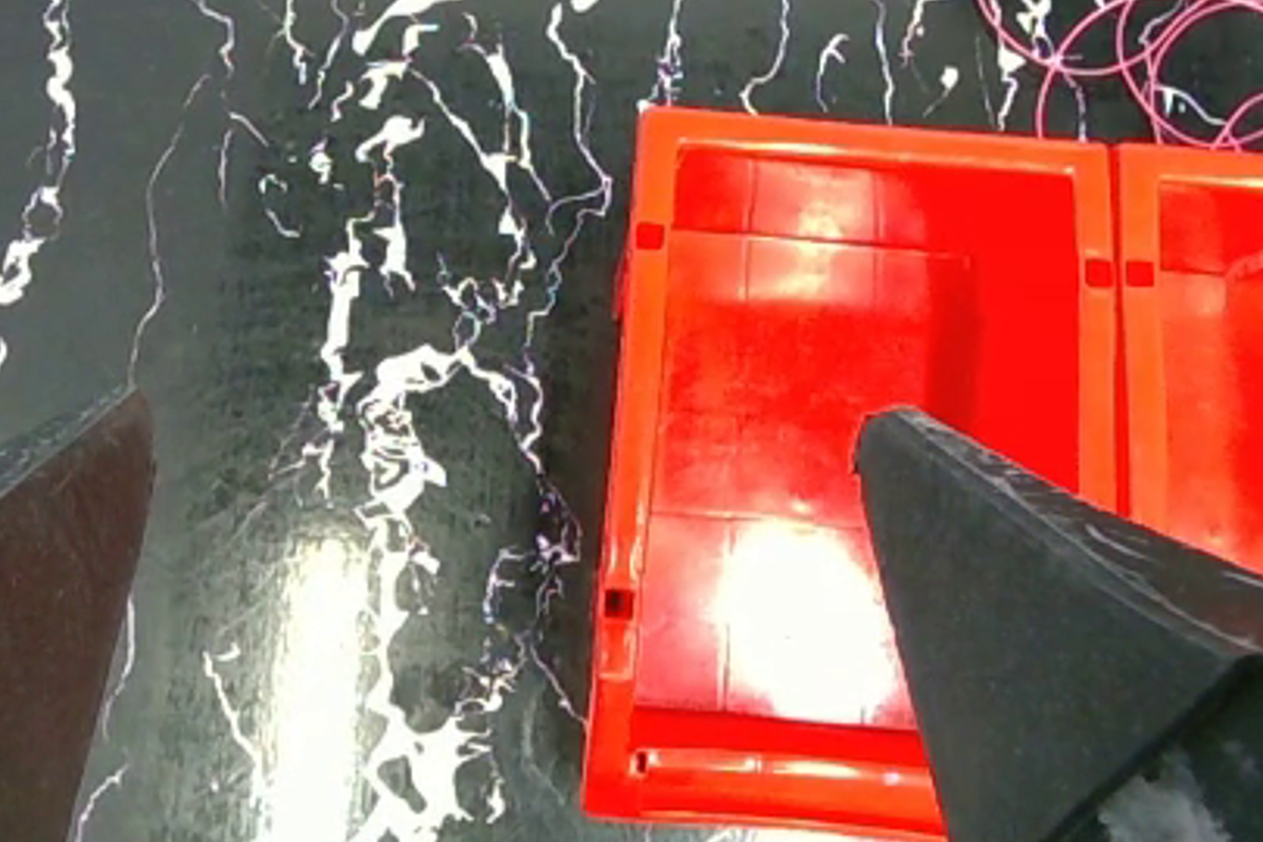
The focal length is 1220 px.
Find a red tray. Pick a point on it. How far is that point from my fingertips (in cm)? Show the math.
Where the fingertips would meet: at (512, 431), depth ≈ 14.9 cm
Red tray: at (831, 275), depth ≈ 37.8 cm
Forward = object depth - fingertip depth = 37.8 - 14.9 = 22.9 cm
Right of the fingertips ≈ 9.6 cm
Down from the fingertips ≈ -1.9 cm
Total distance = √(forward² + right² + down²) = √(22.9² + 9.6² + (-1.9)²) = 24.9 cm
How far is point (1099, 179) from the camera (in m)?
0.304
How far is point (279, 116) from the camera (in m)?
0.396
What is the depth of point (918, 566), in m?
0.131
